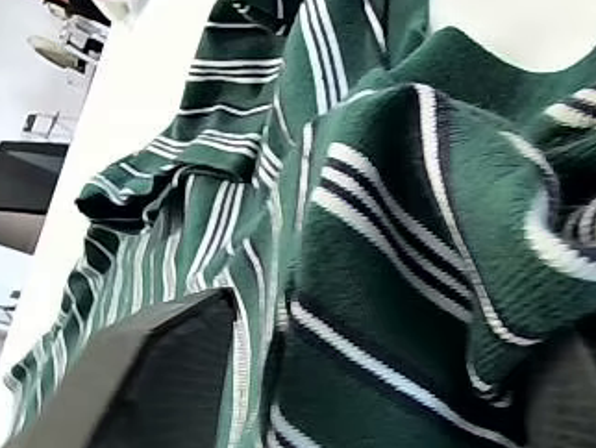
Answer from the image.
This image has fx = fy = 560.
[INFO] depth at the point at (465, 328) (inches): 3.4
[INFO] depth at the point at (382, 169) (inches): 3.5
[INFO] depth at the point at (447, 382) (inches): 3.5
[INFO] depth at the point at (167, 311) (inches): 3.2
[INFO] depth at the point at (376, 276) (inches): 3.5
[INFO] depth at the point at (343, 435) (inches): 3.6
